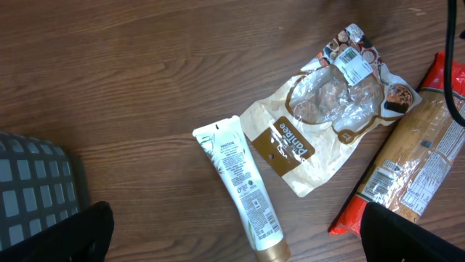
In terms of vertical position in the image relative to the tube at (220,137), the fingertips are further down.
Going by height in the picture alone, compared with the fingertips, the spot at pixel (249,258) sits lower.
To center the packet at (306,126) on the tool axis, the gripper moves 0.103 metres right and 0.068 metres down.
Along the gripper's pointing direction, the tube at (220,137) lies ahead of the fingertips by 0.236 metres.
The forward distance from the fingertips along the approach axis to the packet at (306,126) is 0.234 metres.
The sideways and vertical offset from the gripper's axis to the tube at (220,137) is 0.019 metres left and 0.087 metres down.
